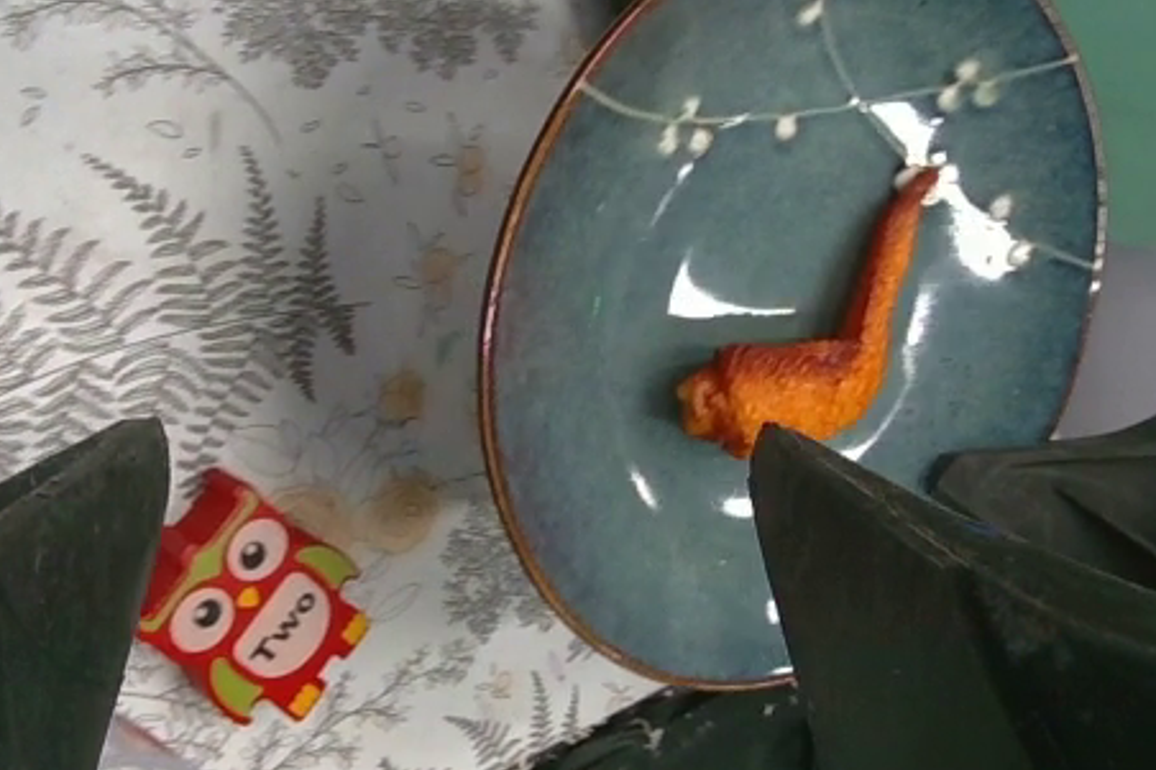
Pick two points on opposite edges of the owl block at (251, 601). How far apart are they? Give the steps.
True size: about 4.8 cm
Endpoints: (195, 679), (303, 530)
Size in the image = sqrt((303 - 195)^2 + (679 - 530)^2) = 184 px
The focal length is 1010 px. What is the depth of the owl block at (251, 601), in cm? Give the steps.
Distance = focal length * true size / size in the image = 1010 * 4.8 / 184 = 26.3 cm
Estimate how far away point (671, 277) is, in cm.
25.6
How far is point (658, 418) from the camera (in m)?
0.26
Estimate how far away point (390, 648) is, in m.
0.34
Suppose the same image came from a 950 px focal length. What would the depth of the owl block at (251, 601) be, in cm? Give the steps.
Distance = focal length * true size / size in the image = 950 * 4.8 / 184 = 24.8 cm
